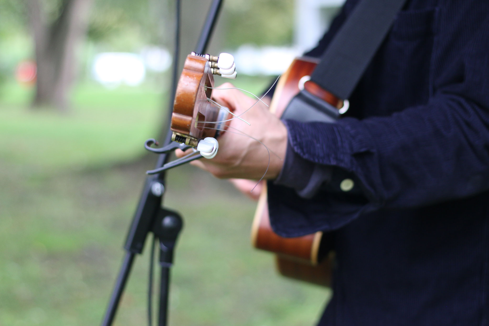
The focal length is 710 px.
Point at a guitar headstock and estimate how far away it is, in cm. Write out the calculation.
Pixel: (196, 110)
Endpoints: (177, 165), (214, 56)
Apparent size = sqrt((214 - 177)^2 + (165 - 56)^2) = 115 px
Real size ≈ 11.9 cm
Depth = focal length * real size / apparent size = 710 * 11.9 / 115 = 73.5 cm
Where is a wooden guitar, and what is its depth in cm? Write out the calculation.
Pixel: (263, 237)
Endpoints: (296, 59), (296, 278)
Apparent size = 278 - 59 = 219 px
Real size ≈ 36.8 cm
Depth = focal length * real size / apparent size = 710 * 36.8 / 219 = 119.3 cm
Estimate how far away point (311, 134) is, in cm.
86.5
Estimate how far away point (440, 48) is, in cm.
92.0
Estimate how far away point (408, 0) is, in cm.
101.2
